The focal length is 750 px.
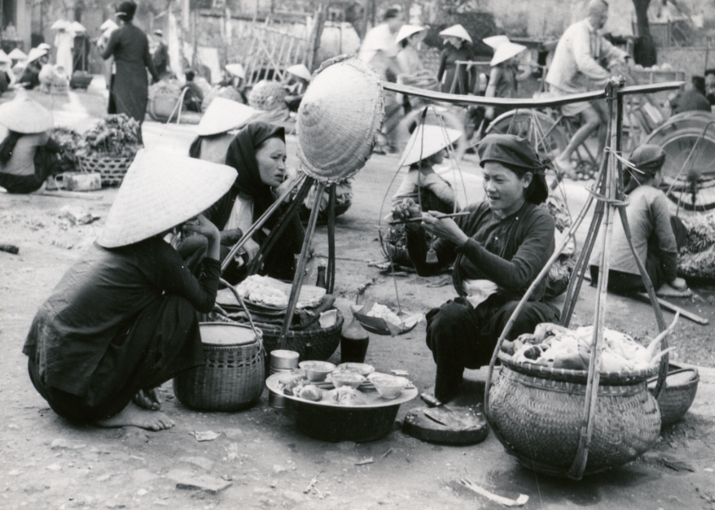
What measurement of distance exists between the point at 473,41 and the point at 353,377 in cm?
1327

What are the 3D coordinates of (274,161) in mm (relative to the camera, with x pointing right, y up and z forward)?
(-463, 525, 4184)

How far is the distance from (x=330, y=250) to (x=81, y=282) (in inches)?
55.6

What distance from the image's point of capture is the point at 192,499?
251cm

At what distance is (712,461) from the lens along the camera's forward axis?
10.0 ft

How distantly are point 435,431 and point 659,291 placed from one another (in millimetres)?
3252

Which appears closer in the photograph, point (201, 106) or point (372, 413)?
point (372, 413)

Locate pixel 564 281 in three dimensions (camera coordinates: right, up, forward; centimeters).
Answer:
(143, -18, 515)

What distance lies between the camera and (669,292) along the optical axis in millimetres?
5613

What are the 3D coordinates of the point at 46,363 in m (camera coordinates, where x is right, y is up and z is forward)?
(-1.19, -0.42, 2.85)

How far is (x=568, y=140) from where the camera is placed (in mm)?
10320

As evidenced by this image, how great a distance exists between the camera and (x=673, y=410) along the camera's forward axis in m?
3.24

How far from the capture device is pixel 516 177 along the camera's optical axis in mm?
3277

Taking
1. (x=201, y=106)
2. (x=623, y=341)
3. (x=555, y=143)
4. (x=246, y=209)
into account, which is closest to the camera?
(x=623, y=341)

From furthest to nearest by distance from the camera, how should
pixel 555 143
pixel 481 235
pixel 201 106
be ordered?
1. pixel 201 106
2. pixel 555 143
3. pixel 481 235

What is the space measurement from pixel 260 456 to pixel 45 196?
20.2ft

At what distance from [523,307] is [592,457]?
2.62 ft

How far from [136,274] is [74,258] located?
334cm

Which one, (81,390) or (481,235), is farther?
(481,235)

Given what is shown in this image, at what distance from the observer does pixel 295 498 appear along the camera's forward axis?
2.57 m

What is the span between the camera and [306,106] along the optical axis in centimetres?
350

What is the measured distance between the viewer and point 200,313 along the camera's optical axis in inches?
125

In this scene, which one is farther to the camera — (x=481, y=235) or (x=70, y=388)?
(x=481, y=235)
